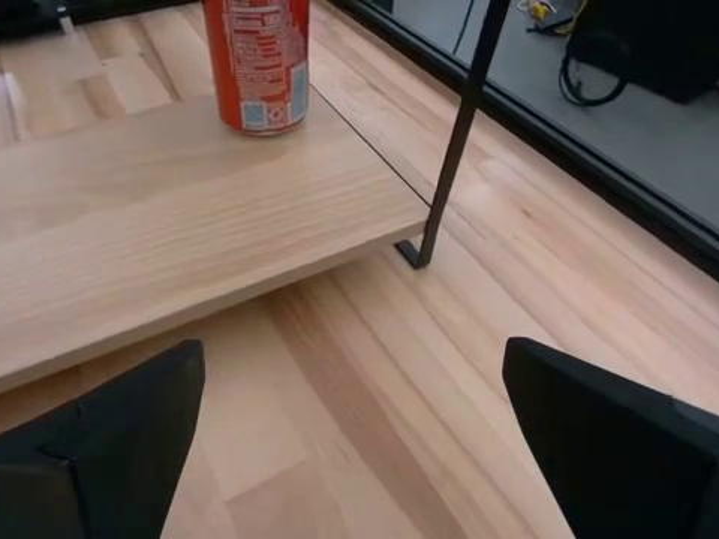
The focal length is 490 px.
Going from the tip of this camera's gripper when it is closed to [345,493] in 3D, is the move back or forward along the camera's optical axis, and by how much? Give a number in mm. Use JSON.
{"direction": "forward", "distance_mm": 125}

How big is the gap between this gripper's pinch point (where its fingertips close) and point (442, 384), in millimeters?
181

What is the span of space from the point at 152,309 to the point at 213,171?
115 millimetres

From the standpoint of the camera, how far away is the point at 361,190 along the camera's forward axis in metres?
0.318

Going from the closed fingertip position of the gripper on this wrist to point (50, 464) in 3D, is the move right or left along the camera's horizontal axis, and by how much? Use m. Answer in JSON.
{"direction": "left", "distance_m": 0.036}

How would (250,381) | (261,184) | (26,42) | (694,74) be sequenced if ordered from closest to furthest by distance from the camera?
(250,381) → (261,184) → (26,42) → (694,74)

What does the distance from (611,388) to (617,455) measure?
0.034ft

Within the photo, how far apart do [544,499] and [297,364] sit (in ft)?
0.466

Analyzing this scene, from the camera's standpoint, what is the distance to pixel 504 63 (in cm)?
226.7

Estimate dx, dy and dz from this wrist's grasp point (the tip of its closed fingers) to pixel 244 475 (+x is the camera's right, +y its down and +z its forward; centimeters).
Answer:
(-5.7, 8.2, 12.5)

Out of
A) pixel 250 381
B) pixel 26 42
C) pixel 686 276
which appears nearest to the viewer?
pixel 250 381

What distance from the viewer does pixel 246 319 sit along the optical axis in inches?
11.63

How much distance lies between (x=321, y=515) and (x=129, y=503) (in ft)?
0.580

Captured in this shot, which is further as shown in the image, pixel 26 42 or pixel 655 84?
pixel 655 84

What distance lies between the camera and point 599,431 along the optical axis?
80 mm

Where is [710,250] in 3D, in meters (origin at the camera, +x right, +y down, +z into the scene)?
(0.234, -0.012, 0.347)

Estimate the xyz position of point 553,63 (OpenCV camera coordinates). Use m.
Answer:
(0.877, -0.939, 2.301)

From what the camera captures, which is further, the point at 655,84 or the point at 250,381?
the point at 655,84

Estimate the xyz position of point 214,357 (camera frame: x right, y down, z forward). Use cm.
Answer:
(-8.4, 5.1, 27.6)

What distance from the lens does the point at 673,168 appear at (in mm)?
1811

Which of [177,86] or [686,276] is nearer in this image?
[686,276]

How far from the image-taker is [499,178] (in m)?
0.406

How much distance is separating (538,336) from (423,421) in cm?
9.5

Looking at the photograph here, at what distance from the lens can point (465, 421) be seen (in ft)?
0.870

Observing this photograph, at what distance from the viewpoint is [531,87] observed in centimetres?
214.0

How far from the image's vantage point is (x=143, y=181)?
0.309 m

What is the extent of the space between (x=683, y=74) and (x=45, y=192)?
244.4cm
